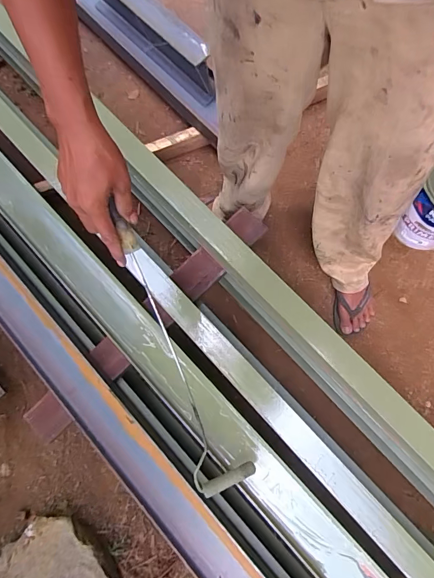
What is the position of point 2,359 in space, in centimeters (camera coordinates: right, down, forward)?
(-65.7, 22.0, 116.6)

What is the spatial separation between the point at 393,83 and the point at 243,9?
232 millimetres

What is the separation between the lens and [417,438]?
0.651 metres

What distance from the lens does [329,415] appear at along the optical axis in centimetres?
97.4

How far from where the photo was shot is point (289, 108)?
24.97 inches

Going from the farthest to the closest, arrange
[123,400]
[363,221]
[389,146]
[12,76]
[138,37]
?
[12,76] > [138,37] > [123,400] > [363,221] > [389,146]

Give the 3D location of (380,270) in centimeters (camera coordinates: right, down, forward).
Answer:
(49.4, -5.4, 107.3)

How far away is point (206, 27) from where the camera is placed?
157.0 cm

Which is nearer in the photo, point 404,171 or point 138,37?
point 404,171

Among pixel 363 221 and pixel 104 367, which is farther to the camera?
pixel 104 367

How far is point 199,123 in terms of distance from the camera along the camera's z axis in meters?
1.230

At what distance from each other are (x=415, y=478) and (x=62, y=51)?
934 millimetres

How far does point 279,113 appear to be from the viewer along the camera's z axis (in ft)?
2.136

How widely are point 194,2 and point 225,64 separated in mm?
1228

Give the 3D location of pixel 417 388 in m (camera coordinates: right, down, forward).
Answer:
(0.558, 0.279, 0.963)

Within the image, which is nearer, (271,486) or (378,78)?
(378,78)

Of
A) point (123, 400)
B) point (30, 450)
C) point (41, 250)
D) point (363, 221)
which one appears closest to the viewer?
point (363, 221)

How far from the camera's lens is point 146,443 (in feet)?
2.483

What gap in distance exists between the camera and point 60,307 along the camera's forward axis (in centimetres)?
92.1

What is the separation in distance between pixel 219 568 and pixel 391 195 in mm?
759

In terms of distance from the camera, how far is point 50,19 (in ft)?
1.320

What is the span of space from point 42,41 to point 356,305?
887 millimetres

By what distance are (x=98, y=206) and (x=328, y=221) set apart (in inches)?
21.55
